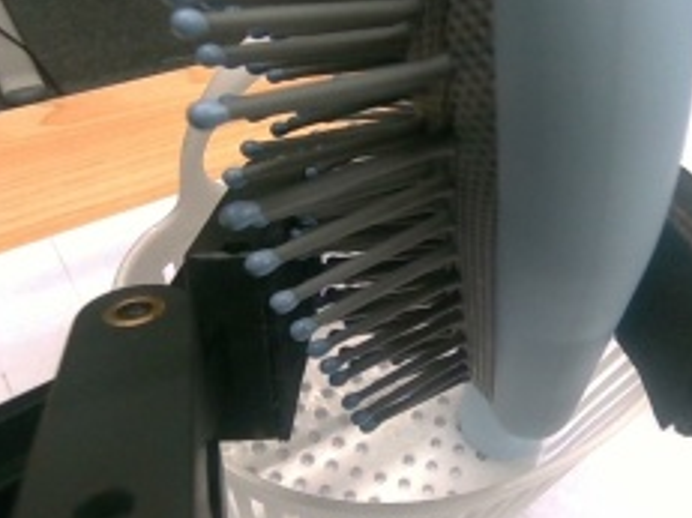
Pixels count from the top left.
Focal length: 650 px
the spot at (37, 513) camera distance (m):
0.05
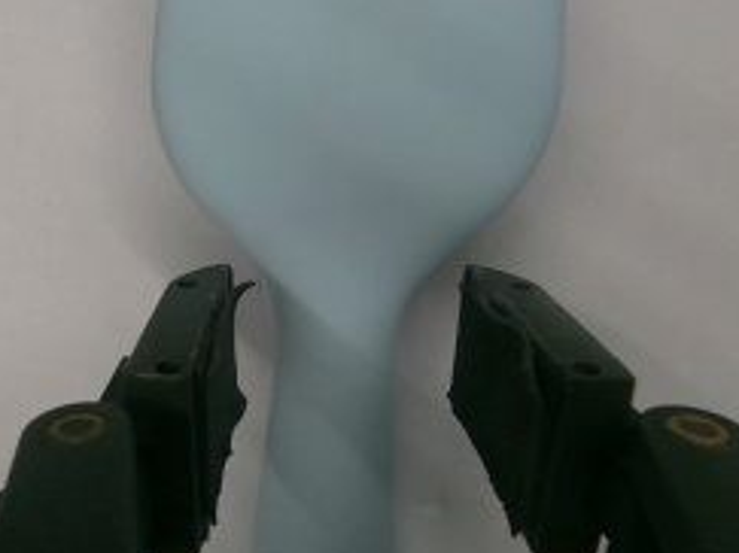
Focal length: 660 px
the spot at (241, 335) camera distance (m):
0.13
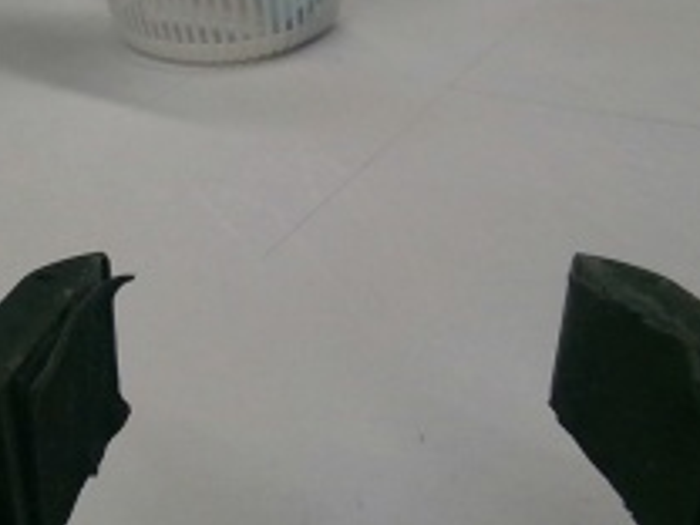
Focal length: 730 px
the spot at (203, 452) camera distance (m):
0.17
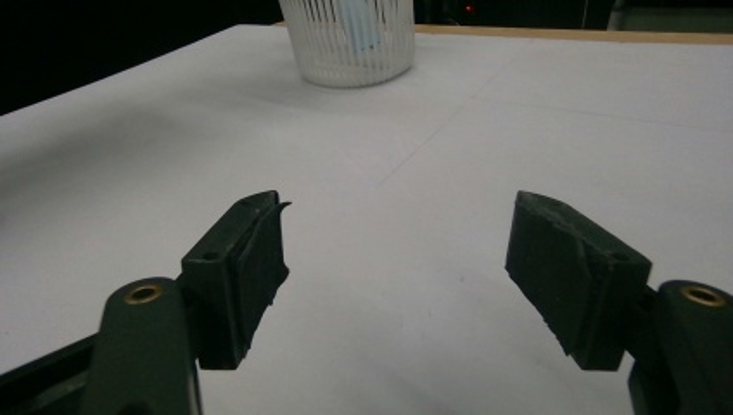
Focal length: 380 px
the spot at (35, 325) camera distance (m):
0.19
